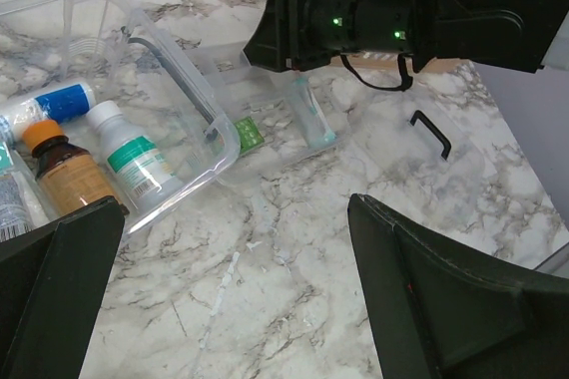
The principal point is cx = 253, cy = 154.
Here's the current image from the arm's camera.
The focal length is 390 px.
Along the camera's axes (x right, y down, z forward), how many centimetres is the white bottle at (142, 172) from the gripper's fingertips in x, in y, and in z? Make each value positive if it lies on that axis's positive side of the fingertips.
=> -8.3, -0.5, 16.8
